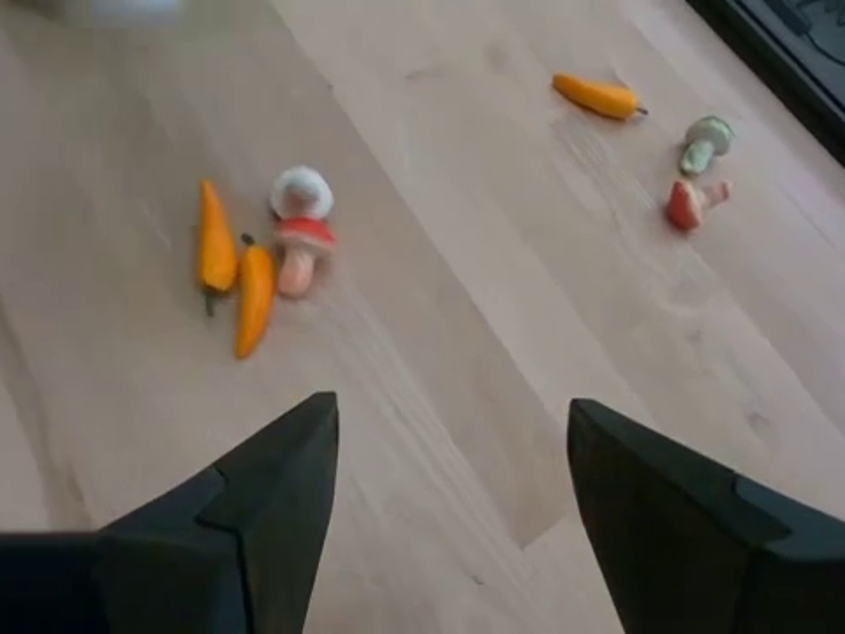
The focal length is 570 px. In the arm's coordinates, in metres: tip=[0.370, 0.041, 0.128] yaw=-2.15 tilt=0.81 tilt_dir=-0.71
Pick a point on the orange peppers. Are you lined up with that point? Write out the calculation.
Orange peppers: at (256, 300)
Where the gripper would land if lowered straight down: (386, 508)
Gap right in the picture ≈ -0.060 m
Gap up in the picture ≈ 0.084 m
Picture right, in the arm's axes = (cos(yaw), sin(yaw)) = (cos(-2.15), sin(-2.15)) = (-0.547, -0.837)
Picture up, in the arm's axes = (-sin(yaw), cos(yaw)) = (0.837, -0.547)
Move = gap right × picture right + gap up × picture up = -0.060 × (-0.547, -0.837) + 0.084 × (0.837, -0.547) = (0.103, 0.004) m
New position = tip + move = (0.370, 0.041) + (0.103, 0.004) = (0.473, 0.045) m
Distance to move = √(0.103² + 0.004²) = 0.103 m
Lined up (within 0.02 m)? 0.103 ≥ 0.02, so no
